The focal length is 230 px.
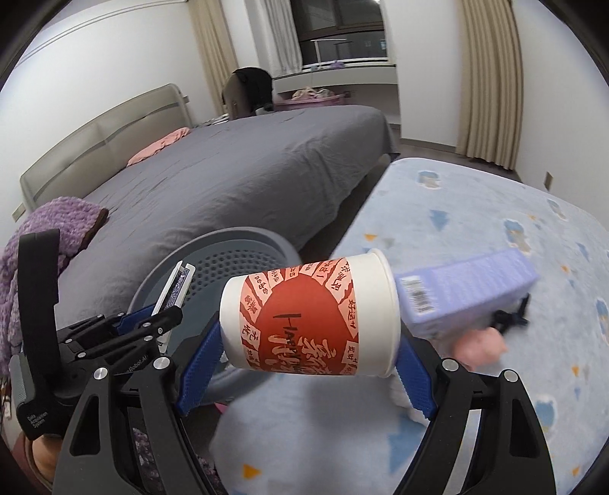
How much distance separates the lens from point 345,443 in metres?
0.142

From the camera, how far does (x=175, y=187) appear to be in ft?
1.825

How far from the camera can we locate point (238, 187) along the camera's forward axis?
49.8 centimetres

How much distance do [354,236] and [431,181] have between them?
23.4 cm

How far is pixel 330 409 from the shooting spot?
0.166 meters

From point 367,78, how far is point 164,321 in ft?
7.919

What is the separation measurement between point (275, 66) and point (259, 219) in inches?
102.29

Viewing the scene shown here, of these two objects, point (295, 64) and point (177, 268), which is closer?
point (177, 268)

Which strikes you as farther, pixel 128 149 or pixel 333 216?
pixel 128 149

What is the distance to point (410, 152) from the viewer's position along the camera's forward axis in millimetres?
1635

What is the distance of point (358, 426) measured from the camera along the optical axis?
150mm

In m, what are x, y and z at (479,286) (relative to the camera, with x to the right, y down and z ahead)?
(0.136, 0.021, 0.146)

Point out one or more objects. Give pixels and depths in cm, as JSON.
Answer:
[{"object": "light blue carpet", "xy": [475, 213], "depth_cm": 31.2}, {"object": "lilac box", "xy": [464, 293], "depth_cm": 14.6}]

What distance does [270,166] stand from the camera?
558mm

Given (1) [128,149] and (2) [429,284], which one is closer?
(2) [429,284]

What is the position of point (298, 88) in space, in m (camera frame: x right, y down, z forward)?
(-0.084, -1.879, 2.069)

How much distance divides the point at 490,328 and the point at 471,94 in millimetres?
1900

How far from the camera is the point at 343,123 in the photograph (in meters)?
0.791
